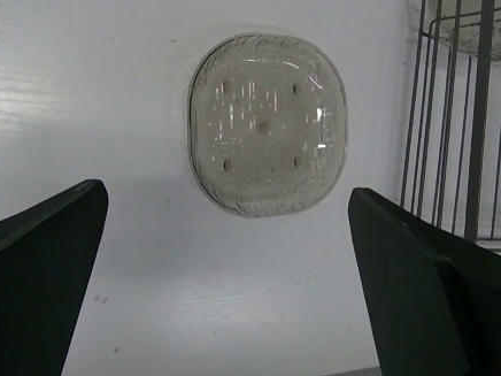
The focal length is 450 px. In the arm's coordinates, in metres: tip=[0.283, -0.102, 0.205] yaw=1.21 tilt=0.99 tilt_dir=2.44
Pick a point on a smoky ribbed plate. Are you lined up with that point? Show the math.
Smoky ribbed plate: at (268, 129)
Spot straight below the gripper: (113, 170)
Gap right in the image ≈ 0.123 m
Gap up in the image ≈ 0.034 m
Image right, in the arm's axes = (cos(yaw), sin(yaw)) = (cos(1.21), sin(1.21)) = (0.353, 0.936)
Image up, in the arm's axes = (-sin(yaw), cos(yaw)) = (-0.936, 0.353)
Move = gap right × image right + gap up × image up = 0.123 × (0.353, 0.936) + 0.034 × (-0.936, 0.353) = (0.012, 0.127) m
Target = tip + move = (0.283, -0.102) + (0.012, 0.127) = (0.295, 0.025) m
Length of the move = √(0.012² + 0.127²) = 0.128 m
Lined up (within 0.02 m)? 0.128 ≥ 0.02, so no
